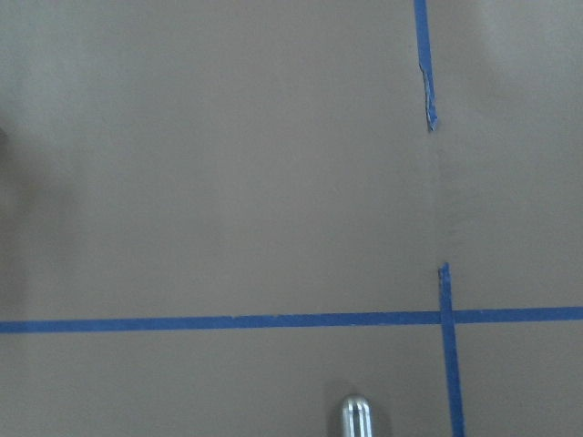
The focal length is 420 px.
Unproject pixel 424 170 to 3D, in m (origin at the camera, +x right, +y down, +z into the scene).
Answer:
(0.106, -0.040, 0.341)

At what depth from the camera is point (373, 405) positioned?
0.320 meters

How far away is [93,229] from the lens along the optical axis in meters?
0.360

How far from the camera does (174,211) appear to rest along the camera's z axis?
0.355 m

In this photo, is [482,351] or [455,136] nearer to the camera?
[482,351]

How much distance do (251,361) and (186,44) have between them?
0.278 metres

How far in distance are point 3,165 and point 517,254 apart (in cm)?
44.0

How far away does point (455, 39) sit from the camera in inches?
13.90

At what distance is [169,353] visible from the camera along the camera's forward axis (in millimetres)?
339

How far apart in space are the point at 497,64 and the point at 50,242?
15.88 inches

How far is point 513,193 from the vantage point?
1.087 ft

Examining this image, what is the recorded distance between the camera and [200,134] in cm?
36.3

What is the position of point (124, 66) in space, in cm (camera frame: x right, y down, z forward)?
(-15.0, -13.8, 37.8)

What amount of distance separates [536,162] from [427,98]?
0.099 meters

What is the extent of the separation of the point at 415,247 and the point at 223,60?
0.228 m

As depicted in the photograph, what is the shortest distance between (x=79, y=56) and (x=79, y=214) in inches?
5.73

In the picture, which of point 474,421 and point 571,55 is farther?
point 571,55

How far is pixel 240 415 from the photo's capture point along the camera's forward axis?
32.7 cm

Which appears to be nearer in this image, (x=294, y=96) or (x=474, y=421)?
(x=474, y=421)

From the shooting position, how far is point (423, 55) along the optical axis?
1.161 feet

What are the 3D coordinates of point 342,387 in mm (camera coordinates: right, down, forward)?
(38, 127, 324)
